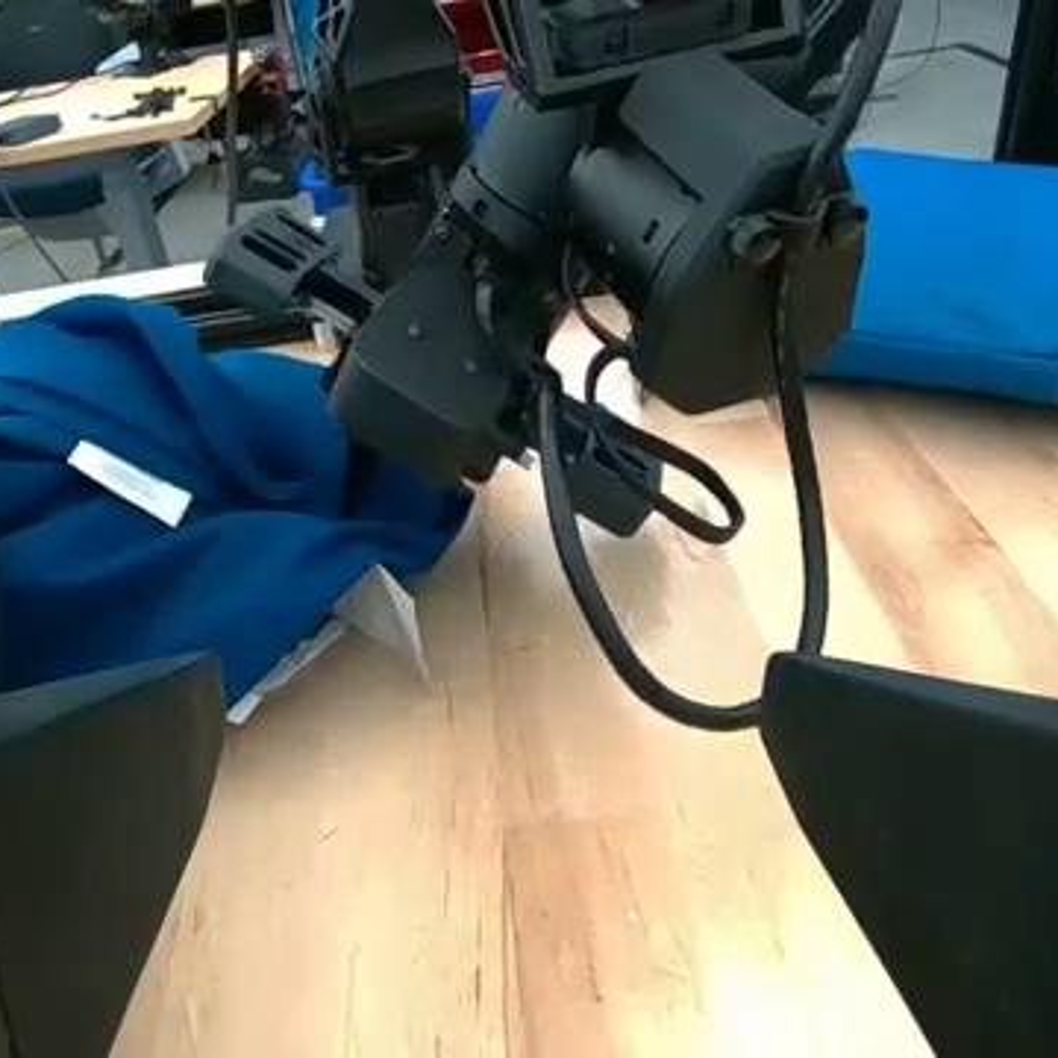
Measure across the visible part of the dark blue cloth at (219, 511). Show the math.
Real size ≈ 12.4 cm
Edges: (171, 311), (259, 676)
Size in pixels = √((259 - 171)² + (676 - 311)²) = 375 px
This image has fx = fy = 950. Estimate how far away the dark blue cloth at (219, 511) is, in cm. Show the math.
Depth = focal length × real size / size in pixels = 950 × 12.4 / 375 = 31.4 cm
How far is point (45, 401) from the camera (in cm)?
31.5
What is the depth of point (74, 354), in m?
0.320
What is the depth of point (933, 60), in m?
3.714
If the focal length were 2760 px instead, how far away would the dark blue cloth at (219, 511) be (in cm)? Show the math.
Depth = focal length × real size / size in pixels = 2760 × 12.4 / 375 = 91.3 cm
